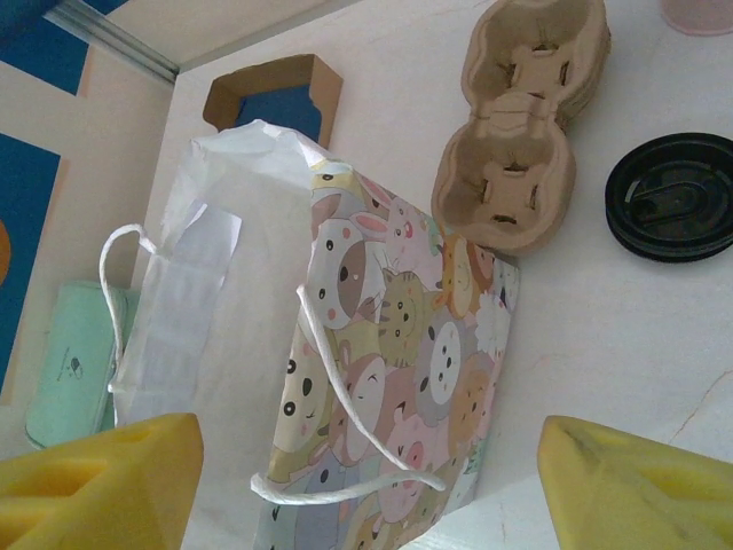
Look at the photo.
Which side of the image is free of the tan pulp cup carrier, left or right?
left

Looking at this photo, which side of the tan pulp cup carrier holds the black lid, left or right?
right

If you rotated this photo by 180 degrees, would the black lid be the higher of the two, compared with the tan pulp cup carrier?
yes

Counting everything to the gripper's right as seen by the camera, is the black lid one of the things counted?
yes

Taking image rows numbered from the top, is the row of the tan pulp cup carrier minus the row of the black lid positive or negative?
negative

